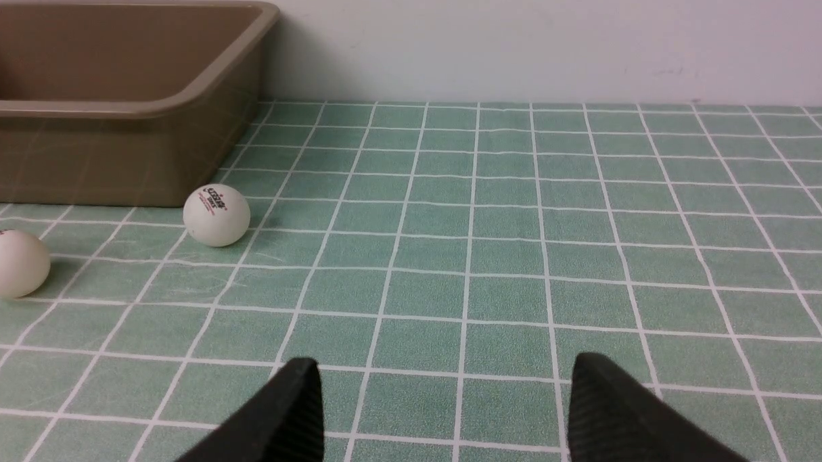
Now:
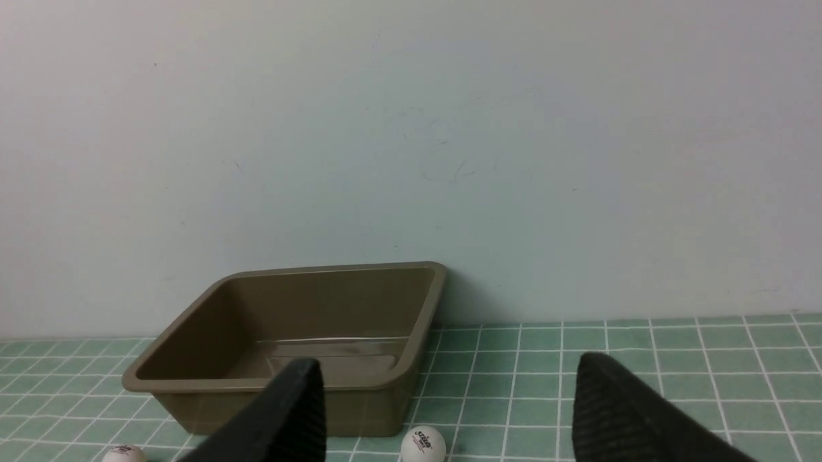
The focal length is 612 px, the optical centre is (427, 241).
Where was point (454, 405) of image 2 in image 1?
[274, 178]
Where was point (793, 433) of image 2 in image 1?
[686, 214]
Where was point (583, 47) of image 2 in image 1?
out of view
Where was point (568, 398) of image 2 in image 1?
[426, 176]
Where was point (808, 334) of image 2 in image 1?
[708, 123]
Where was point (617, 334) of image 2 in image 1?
[491, 115]
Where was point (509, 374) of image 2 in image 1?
[352, 150]
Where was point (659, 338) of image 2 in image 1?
[539, 120]
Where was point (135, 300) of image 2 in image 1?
out of view
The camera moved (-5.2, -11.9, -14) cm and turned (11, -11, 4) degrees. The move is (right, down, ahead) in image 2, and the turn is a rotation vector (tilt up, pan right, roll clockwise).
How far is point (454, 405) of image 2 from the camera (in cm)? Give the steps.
In image 1: (274, 178)
Lens distortion: small
Without the rotation = (274, 178) rotated by (-11, 11, -4) degrees = (395, 303)
Shift in y = 303 - 405 = -102 px
Pixels from centre = 303 - 241 = 62 px
Depth = (focal length * move down - pixels from centre * move ahead) / shift = (612 * (-11.9) - 62 * (-14)) / (-102) = (-7282.8 - (-868)) / (-102) = -6414.8 / (-102) = 62.9 cm
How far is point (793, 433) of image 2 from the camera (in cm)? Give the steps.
In image 1: (686, 214)
Lens distortion: small
Without the rotation = (686, 214) rotated by (-11, 11, -4) degrees = (843, 311)
Shift in y = 311 - 433 = -122 px
Pixels from centre = 311 - 241 = 70 px
Depth = (focal length * move down - pixels from centre * move ahead) / shift = (612 * (-11.9) - 70 * (-14)) / (-122) = (-7282.8 - (-980)) / (-122) = -6302.8 / (-122) = 51.7 cm
